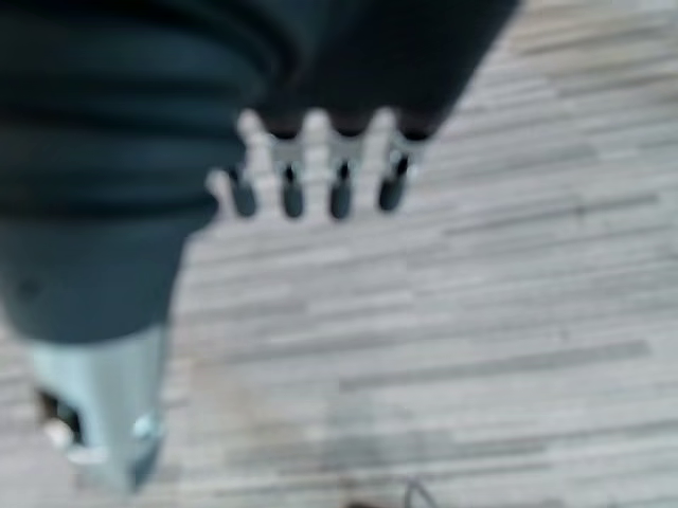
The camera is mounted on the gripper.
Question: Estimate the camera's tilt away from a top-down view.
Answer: approx. 29°

